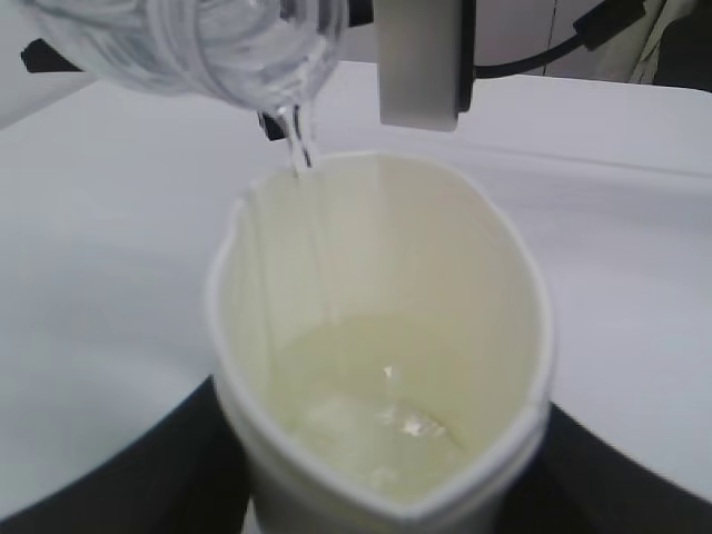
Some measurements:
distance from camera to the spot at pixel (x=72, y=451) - 22.3 cm.
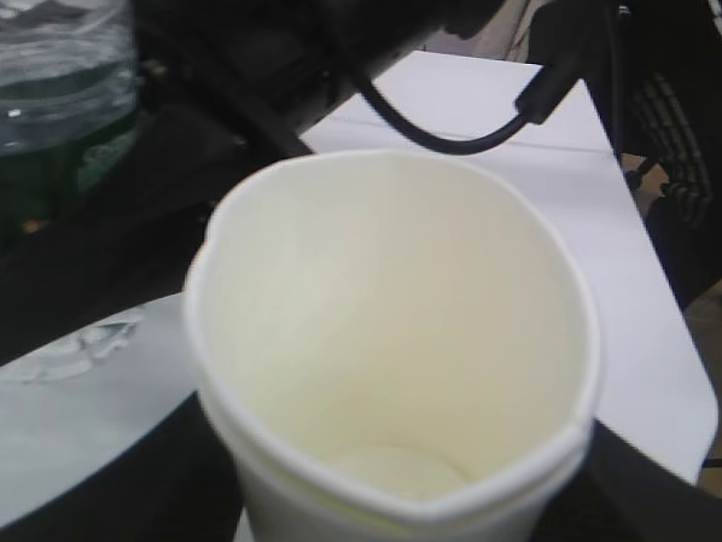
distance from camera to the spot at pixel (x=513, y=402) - 11.0 cm.
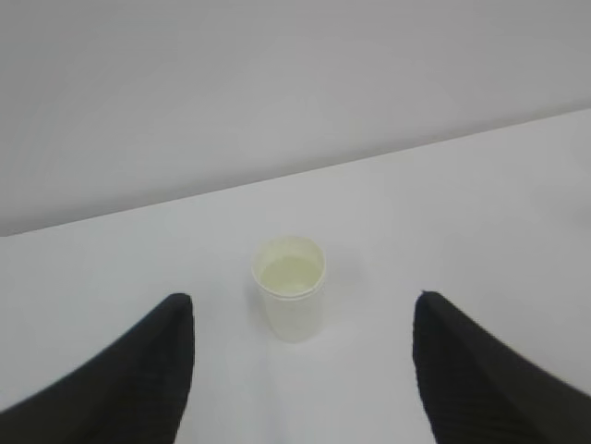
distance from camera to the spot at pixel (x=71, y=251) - 56.4 cm.
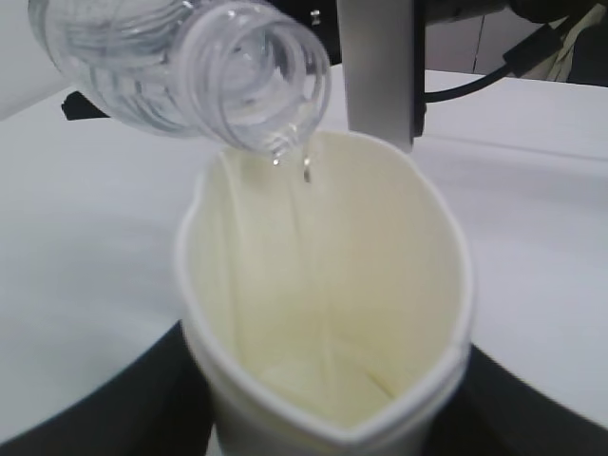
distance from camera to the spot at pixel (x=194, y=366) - 9.5 cm.
